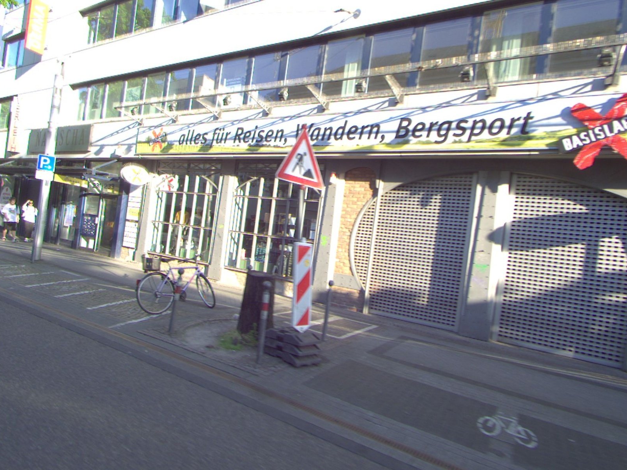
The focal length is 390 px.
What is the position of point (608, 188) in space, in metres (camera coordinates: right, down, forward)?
(5.39, -0.81, 7.17)

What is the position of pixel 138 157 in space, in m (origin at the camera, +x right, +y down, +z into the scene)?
(-6.09, -2.60, 13.47)

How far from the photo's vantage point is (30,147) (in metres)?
17.4

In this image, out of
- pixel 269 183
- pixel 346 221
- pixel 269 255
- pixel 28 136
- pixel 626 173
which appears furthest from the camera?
pixel 28 136

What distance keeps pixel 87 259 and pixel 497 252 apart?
42.2ft

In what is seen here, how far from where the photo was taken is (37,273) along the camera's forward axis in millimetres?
9435

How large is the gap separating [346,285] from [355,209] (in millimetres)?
1827

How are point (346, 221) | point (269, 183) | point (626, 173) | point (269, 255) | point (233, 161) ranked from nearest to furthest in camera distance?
point (626, 173)
point (346, 221)
point (269, 255)
point (233, 161)
point (269, 183)

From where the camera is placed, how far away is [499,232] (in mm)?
7986

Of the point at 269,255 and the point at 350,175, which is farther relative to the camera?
the point at 269,255

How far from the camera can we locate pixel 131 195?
1440 cm

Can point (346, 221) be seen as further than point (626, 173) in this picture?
Yes

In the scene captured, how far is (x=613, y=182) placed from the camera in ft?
23.5

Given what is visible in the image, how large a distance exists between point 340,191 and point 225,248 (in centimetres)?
414

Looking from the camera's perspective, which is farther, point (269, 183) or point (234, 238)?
point (269, 183)

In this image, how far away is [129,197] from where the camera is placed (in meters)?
14.5

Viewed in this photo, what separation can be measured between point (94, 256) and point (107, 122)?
4923 millimetres

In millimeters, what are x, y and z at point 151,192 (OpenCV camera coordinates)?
(-5776, -1457, 13782)

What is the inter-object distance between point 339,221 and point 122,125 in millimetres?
9449

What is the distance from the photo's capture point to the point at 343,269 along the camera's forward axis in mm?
9729

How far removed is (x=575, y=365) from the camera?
22.6 feet

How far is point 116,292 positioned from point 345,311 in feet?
16.8

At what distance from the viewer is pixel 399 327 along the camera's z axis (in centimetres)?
824
